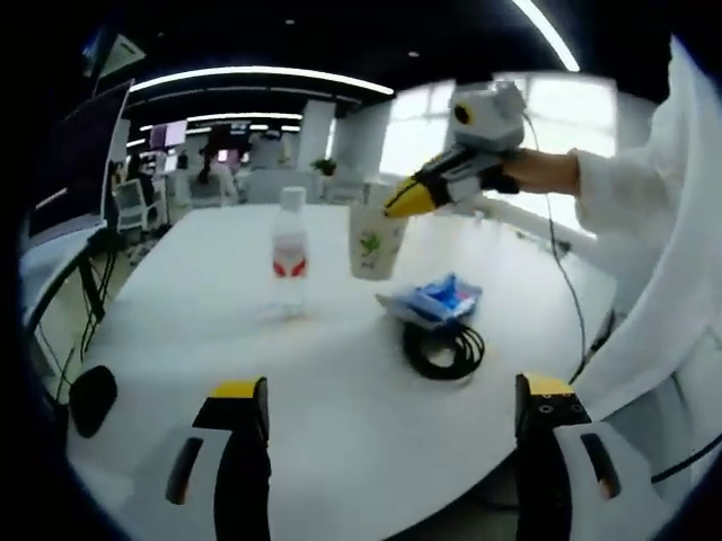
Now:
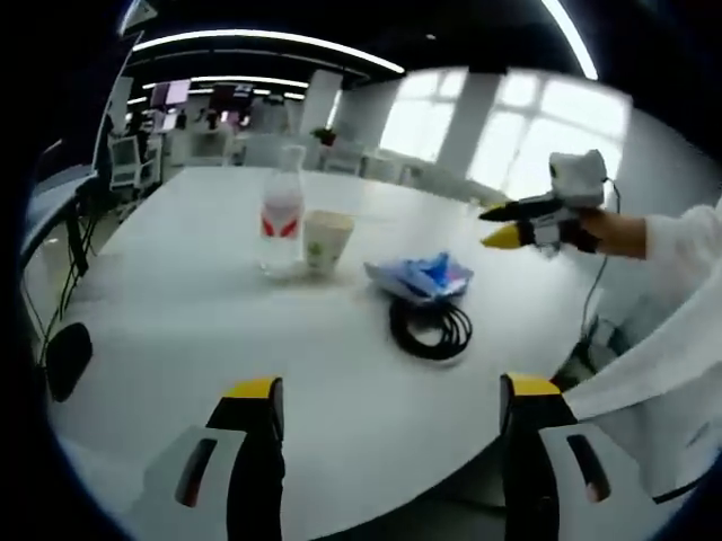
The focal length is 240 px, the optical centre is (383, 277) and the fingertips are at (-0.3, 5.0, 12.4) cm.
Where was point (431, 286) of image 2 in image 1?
[441, 309]
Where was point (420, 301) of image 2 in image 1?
[432, 325]
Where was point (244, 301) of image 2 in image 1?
[260, 340]
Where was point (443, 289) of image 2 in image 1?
[453, 310]
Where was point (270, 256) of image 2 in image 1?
[282, 296]
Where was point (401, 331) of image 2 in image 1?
[415, 357]
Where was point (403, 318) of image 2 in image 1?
[417, 344]
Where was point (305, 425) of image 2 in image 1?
[314, 452]
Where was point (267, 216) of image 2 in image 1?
[278, 257]
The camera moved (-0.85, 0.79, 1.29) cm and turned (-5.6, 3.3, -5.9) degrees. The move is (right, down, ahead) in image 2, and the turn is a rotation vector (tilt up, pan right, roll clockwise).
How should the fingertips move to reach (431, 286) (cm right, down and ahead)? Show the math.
Match in image 1: (441, 309)
Lens distortion: small
Corrected for the turn = (441, 309) rotated by (5.6, -3.3, 5.9) degrees = (424, 290)
Shift in x = 424 − 431 = -7 px, too small to triangulate
Depth ≈ 30.6 cm
Right of the camera ≈ 6.2 cm
Down from the camera ≈ 1.3 cm
Offset = (right, down, depth) − fingertips = (6.2, 1.3, 30.6) − (-0.3, 5.0, 12.4) = (6.5, -3.7, 18.2) cm
If I closed now, would that point be between the fingertips? no
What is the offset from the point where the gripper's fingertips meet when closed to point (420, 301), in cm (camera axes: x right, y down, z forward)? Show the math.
Match in image 1: (432, 325)
Lens distortion: small
Corrected for the turn = (432, 325) rotated by (5.6, -3.3, 5.9) degrees = (413, 305)
Shift in x = 413 − 420 = -7 px, too small to triangulate
Depth ≈ 29.4 cm
Right of the camera = (x − centre x) × depth / focal length = (420 − 383) × 29.4 / 240 = 4.5 cm
Down from the camera = (y − centre y) × depth / focal length = (301 − 277) × 29.4 / 240 = 2.9 cm
Offset = (right, down, depth) − fingertips = (4.5, 2.9, 29.4) − (-0.3, 5.0, 12.4) = (4.8, -2.1, 17.0) cm
If I closed now, would that point be between the fingertips? no
